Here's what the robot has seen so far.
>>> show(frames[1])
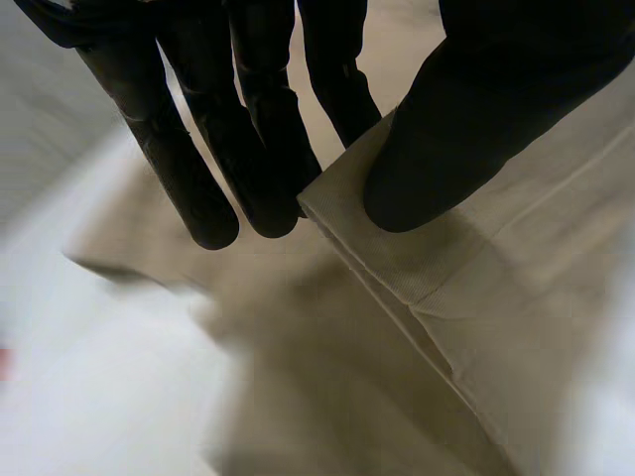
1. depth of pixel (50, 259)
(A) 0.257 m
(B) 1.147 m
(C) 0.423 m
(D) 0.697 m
C
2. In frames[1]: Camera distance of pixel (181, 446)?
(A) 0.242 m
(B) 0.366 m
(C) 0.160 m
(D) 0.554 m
A
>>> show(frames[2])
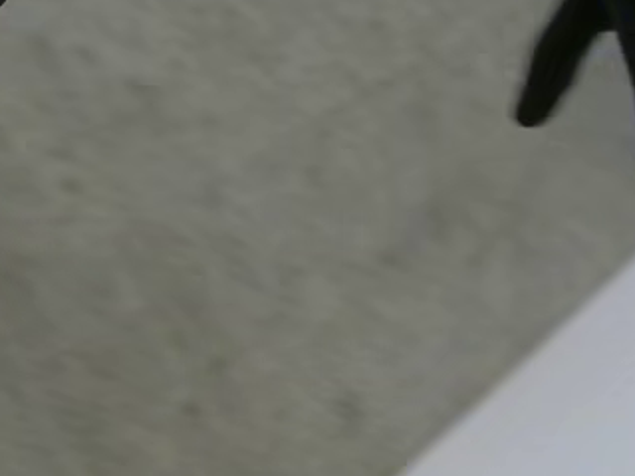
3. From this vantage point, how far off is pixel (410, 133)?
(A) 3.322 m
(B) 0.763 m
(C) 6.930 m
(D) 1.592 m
B
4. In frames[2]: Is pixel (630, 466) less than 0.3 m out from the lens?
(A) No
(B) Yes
A
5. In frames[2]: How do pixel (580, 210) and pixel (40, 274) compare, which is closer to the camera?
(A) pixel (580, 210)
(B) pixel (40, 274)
B
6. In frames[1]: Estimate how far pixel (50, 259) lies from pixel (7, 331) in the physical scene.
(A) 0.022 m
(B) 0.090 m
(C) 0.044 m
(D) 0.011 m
B
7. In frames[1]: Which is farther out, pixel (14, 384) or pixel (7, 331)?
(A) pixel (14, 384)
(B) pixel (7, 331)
B
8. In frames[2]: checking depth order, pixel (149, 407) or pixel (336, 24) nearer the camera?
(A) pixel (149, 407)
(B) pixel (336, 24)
A
